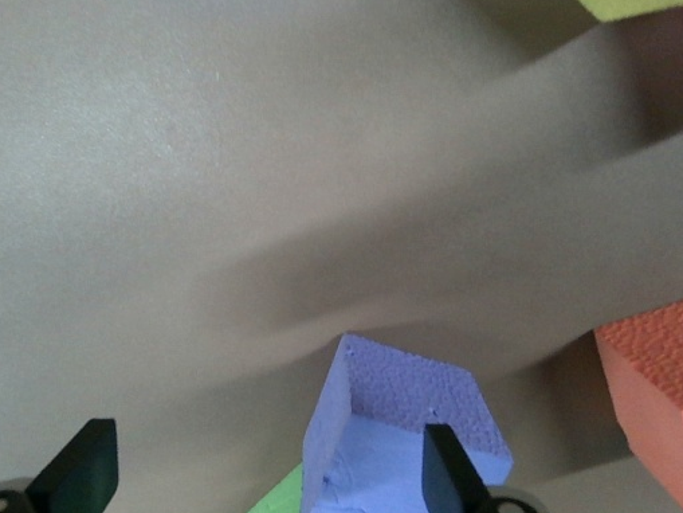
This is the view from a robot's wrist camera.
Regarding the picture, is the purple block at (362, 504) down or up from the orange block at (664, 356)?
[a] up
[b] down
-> b
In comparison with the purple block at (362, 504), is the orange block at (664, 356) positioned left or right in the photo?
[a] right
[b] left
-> a
